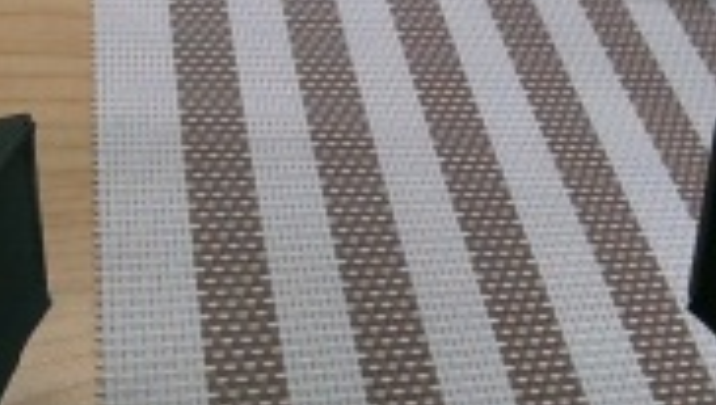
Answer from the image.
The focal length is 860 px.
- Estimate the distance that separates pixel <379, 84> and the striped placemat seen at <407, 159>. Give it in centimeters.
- 1.8 centimeters.
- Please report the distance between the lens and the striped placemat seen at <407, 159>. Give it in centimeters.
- 15.3 centimeters.
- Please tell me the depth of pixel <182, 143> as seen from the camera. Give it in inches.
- 5.7 inches.
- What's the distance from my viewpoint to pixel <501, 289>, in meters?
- 0.143 meters.
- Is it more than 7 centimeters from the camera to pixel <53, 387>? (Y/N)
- Y.
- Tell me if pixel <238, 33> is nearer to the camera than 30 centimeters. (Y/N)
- Y.
